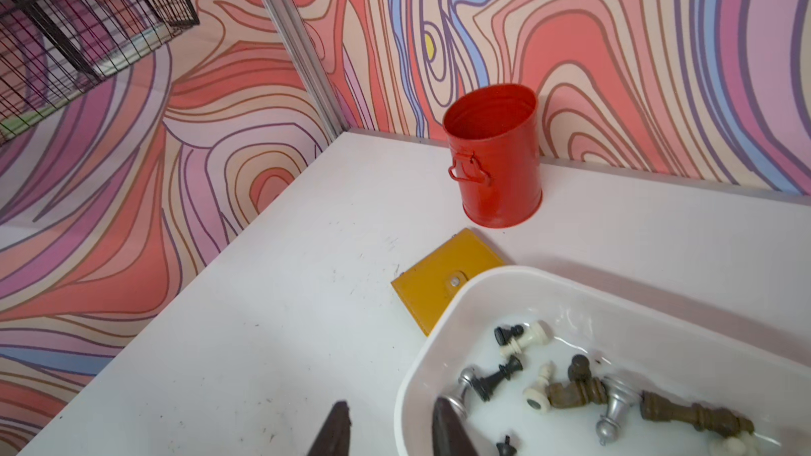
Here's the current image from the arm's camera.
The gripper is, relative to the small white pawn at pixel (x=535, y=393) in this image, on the left.
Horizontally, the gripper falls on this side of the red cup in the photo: left
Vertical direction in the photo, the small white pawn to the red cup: up.
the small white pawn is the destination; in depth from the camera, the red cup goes closer
